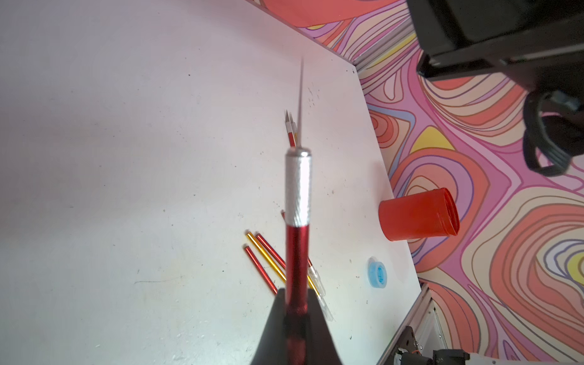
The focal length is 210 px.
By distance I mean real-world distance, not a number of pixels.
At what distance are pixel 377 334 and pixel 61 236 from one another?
506 mm

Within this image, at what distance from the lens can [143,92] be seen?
247 millimetres

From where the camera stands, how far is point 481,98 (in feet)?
1.793

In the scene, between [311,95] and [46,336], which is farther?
[311,95]

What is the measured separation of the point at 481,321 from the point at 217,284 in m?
0.730

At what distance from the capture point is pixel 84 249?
183mm

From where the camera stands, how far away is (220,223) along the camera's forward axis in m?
0.269

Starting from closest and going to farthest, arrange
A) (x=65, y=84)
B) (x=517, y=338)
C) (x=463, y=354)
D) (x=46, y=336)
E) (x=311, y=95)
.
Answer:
1. (x=46, y=336)
2. (x=65, y=84)
3. (x=463, y=354)
4. (x=311, y=95)
5. (x=517, y=338)

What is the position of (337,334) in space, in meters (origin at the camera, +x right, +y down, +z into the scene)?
(0.076, 0.239, 0.355)

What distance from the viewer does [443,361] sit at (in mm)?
363

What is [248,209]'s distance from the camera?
0.302 meters

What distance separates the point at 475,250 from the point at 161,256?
73.2 centimetres

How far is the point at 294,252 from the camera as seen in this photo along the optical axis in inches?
2.74

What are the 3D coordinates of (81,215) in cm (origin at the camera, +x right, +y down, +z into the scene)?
(-18.5, 2.8, 18.7)

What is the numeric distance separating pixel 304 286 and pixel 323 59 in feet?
2.021

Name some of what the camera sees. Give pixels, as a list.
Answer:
- red carving knife (298, 192)

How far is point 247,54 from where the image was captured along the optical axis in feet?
1.254

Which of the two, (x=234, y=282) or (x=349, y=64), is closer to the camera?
(x=234, y=282)
